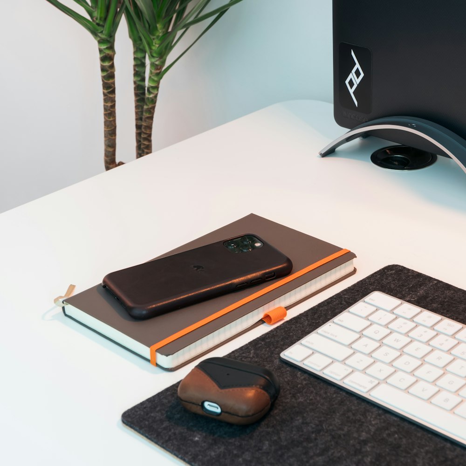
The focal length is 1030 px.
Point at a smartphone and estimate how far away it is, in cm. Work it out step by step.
Position in the image: (195, 275)
Opposite edges: (113, 295), (284, 254)
Apparent span = √((284 − 113)² + (295 − 254)²) = 176 px
Physical span ≈ 13.0 cm
Depth = focal length × physical span ÷ apparent span = 1030 × 13.0 ÷ 176 = 76.1 cm
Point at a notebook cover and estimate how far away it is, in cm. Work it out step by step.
Position in the image: (203, 309)
Opposite edges: (110, 325), (352, 253)
Apparent span = √((352 − 110)² + (325 − 253)²) = 252 px
Physical span ≈ 18.5 cm
Depth = focal length × physical span ÷ apparent span = 1030 × 18.5 ÷ 252 = 75.6 cm
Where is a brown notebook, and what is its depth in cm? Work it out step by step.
Position in the image: (223, 309)
Opposite edges: (102, 335), (352, 253)
Apparent span = √((352 − 102)² + (335 − 253)²) = 263 px
Physical span ≈ 19.0 cm
Depth = focal length × physical span ÷ apparent span = 1030 × 19.0 ÷ 263 = 74.4 cm
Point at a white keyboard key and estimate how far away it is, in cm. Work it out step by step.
Position in the image: (327, 347)
Opposite edges: (304, 339), (350, 355)
Apparent span = √((350 − 304)² + (355 − 339)²) = 49 px
Physical span ≈ 3.3 cm
Depth = focal length × physical span ÷ apparent span = 1030 × 3.3 ÷ 49 = 69.4 cm
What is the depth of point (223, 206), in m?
0.921
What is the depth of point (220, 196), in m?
0.942
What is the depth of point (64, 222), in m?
0.897
